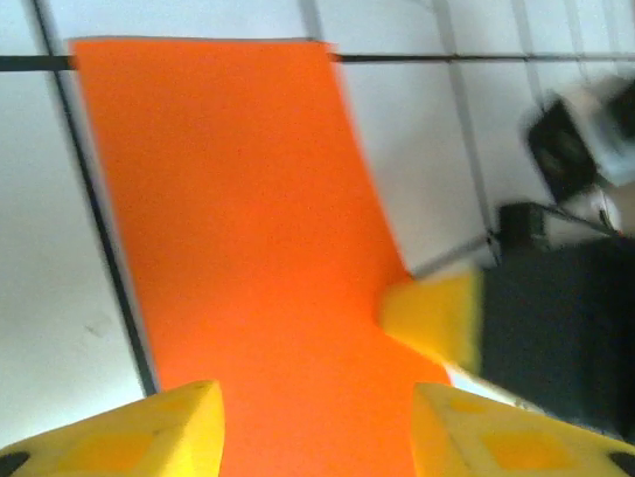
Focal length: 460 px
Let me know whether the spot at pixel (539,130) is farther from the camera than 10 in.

no

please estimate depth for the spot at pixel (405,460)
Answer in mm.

201 mm

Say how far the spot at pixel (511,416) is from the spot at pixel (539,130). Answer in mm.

157 mm

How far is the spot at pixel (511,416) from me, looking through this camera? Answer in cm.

7.5 cm

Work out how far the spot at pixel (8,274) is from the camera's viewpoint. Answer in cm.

11.0 cm

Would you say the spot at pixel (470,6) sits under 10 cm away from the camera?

no

